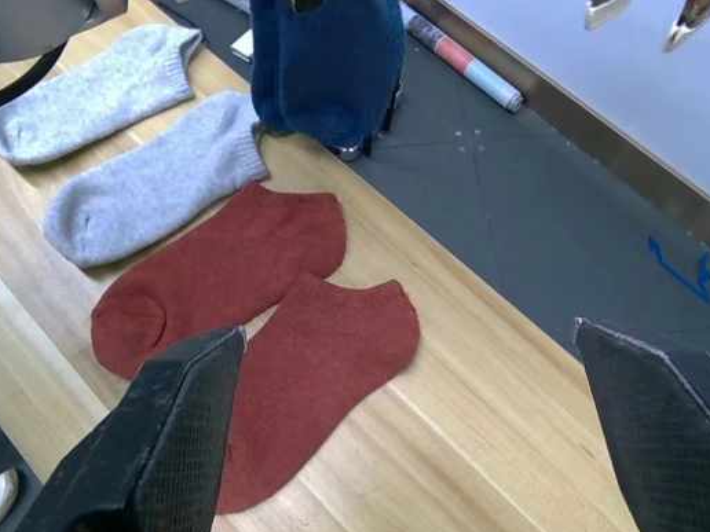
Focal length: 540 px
- Judge whether the surface at column 648, row 494 lies more than 100 mm away from the camera.
- no
- what depth is the surface at column 683, row 400 at
Answer in a sentence.
- The surface at column 683, row 400 sits 68 mm from the camera.
- How distant is the surface at column 150, row 124 from the surface at column 683, row 400? Answer in a sentence.
- The distance of the surface at column 683, row 400 from the surface at column 150, row 124 is about 440 mm.
- I need to know if the surface at column 612, row 353 is closer than 46 mm to the camera.
- no
- How much farther from the camera is the surface at column 150, row 124 than the surface at column 68, row 404? Answer in a sentence.
- The distance from the camera to the surface at column 150, row 124 exceeds that to the surface at column 68, row 404 by 89 mm.
- Report the depth value at the surface at column 303, row 290. Answer in a sentence.
- The surface at column 303, row 290 lies at roughly 374 mm from the camera.
- how far the surface at column 303, row 290 from the surface at column 286, row 91
Answer in a sentence.
- The direct distance between the surface at column 303, row 290 and the surface at column 286, row 91 works out to 141 mm.
